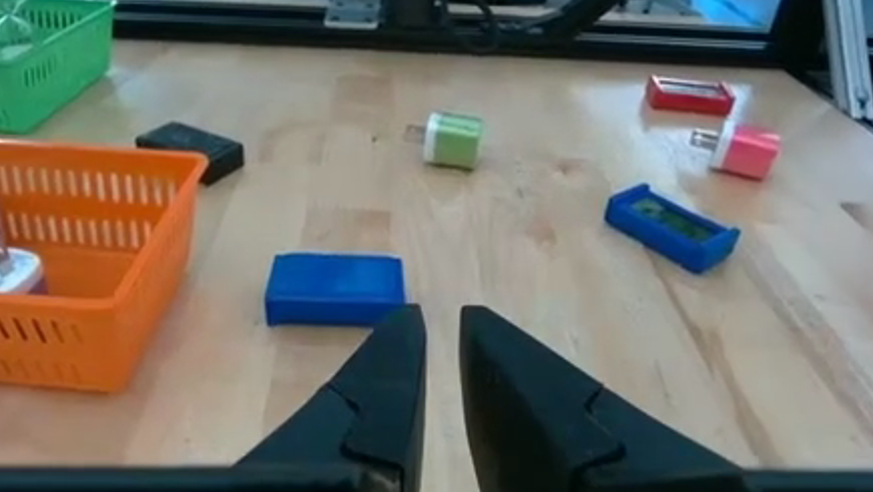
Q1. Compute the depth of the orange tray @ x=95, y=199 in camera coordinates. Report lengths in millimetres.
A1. around 314 millimetres

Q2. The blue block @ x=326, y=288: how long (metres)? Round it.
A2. around 0.06 metres

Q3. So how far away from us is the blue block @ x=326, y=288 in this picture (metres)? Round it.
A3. around 0.29 metres

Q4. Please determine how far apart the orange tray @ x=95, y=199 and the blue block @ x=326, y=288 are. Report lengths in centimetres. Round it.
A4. around 12 centimetres

